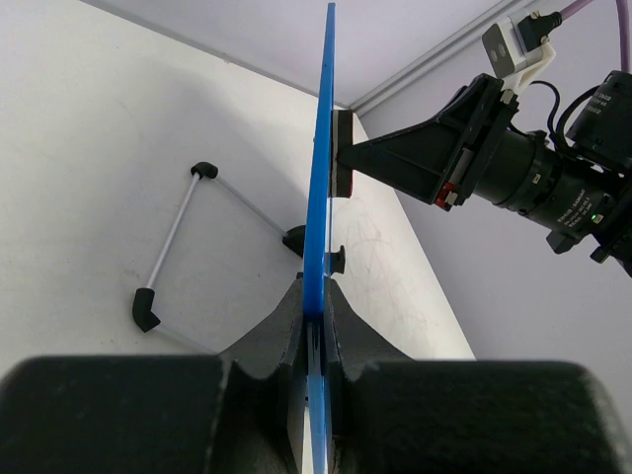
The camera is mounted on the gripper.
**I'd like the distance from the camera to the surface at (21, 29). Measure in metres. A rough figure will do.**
I'd estimate 0.25 metres.

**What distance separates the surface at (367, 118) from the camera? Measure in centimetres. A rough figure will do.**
84 centimetres or so.

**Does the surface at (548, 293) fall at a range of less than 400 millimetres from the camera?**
No.

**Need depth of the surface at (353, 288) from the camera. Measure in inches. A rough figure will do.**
Estimated at 18 inches.

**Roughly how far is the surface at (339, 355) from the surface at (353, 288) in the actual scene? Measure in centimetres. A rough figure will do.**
Roughly 39 centimetres.

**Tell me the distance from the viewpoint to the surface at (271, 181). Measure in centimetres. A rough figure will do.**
About 41 centimetres.

